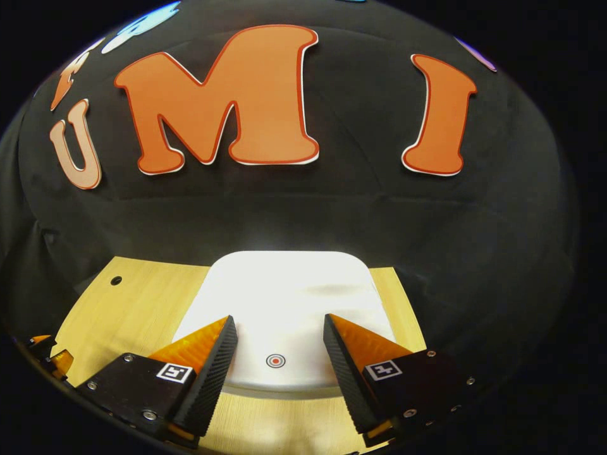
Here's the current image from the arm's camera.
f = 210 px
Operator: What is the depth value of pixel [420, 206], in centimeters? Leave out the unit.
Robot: 39.8
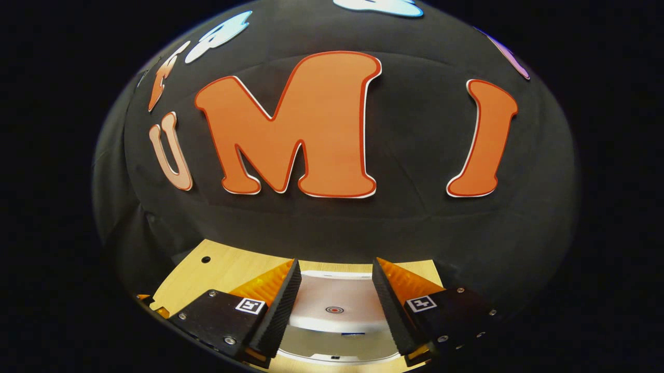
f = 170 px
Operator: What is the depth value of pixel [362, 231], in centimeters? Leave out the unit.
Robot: 38.8
